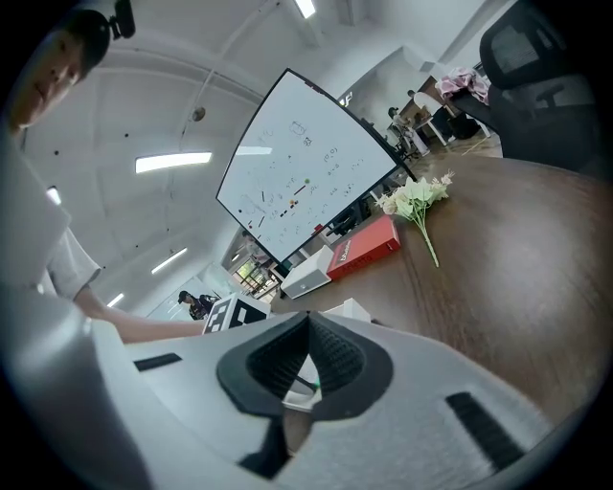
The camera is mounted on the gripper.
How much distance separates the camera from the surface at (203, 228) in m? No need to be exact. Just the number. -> 4.4
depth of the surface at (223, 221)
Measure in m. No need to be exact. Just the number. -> 4.0
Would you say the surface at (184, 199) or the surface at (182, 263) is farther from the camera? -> surface at (182, 263)
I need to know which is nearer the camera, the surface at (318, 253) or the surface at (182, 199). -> surface at (318, 253)
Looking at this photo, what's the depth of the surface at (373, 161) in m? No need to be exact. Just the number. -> 0.7
